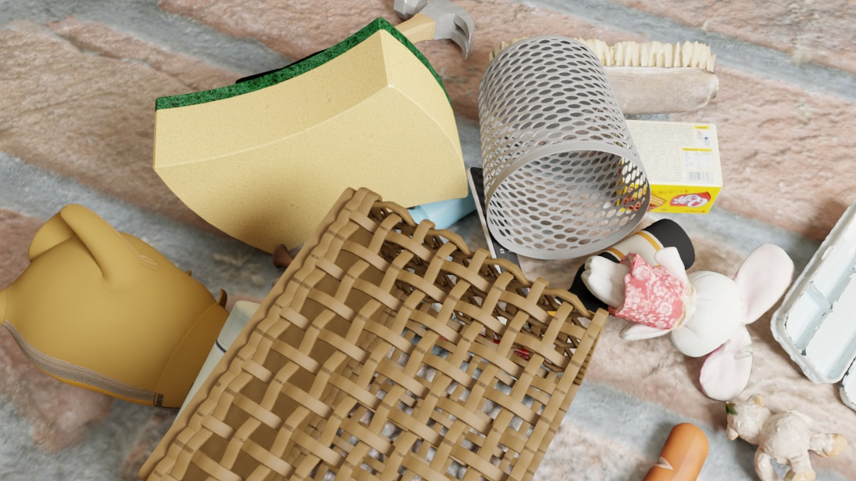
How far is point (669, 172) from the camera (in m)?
0.761
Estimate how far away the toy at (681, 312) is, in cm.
67.0
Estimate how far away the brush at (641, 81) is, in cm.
83.6
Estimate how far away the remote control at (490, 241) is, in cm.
73.9
